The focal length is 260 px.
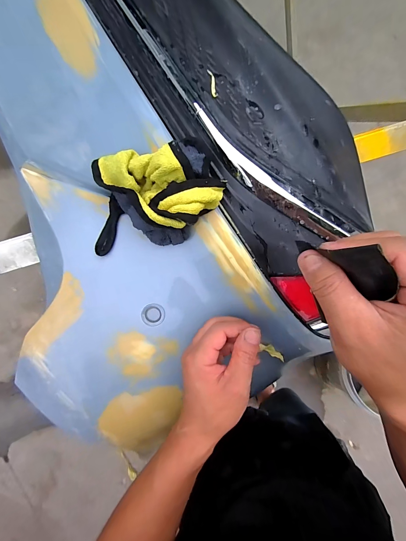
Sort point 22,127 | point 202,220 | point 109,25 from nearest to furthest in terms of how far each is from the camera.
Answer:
point 202,220 → point 109,25 → point 22,127

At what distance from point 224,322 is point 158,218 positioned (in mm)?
118

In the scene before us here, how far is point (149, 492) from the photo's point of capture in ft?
0.825

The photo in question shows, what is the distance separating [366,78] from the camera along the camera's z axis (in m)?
1.710

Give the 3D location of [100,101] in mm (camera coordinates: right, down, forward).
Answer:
(-113, -185, 285)

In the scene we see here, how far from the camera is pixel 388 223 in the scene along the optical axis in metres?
1.380

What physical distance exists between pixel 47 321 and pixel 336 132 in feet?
1.371

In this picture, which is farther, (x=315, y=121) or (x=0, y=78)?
(x=0, y=78)

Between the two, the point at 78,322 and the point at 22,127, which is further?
the point at 22,127

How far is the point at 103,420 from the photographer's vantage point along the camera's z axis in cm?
30.5

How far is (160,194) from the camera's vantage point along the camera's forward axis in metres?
0.228

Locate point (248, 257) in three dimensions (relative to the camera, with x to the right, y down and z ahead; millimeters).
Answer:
(47, -14, 270)

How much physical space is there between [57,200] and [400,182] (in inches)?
64.89

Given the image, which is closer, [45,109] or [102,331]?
[102,331]

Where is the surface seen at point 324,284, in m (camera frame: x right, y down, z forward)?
(0.077, 0.009, 0.165)

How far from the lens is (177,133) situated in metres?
0.276

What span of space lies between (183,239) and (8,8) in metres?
0.391

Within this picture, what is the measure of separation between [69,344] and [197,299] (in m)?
0.147

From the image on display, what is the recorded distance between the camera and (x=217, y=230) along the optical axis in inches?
10.41

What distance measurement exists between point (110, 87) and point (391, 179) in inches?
61.51

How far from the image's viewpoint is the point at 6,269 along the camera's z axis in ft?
1.231

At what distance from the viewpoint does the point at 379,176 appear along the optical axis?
1.365 metres

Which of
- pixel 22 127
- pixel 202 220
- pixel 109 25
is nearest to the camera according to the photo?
pixel 202 220
